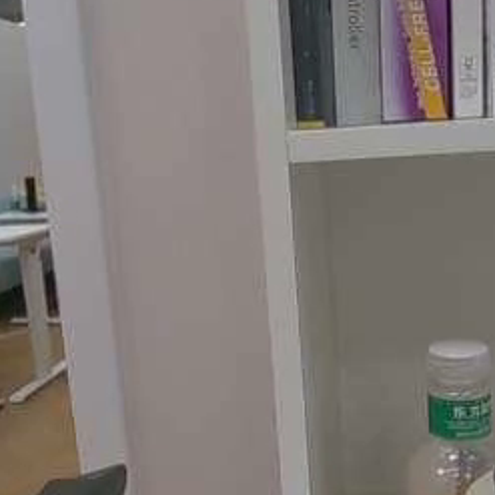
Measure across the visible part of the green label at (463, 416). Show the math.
Real span ≈ 3.8 cm
Edge pixels: (430, 418), (490, 416)
Span in pixels = sqrt((490 - 430)^2 + (418 - 416)^2) = 60 px
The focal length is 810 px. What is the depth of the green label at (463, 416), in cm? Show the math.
Distance = focal length * real span / span in pixels = 810 * 3.8 / 60 = 51.3 cm
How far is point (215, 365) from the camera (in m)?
0.77
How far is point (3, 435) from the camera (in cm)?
298.6
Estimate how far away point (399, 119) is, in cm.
50.7
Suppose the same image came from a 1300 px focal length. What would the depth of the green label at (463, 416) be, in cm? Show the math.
Distance = focal length * real span / span in pixels = 1300 * 3.8 / 60 = 82.3 cm
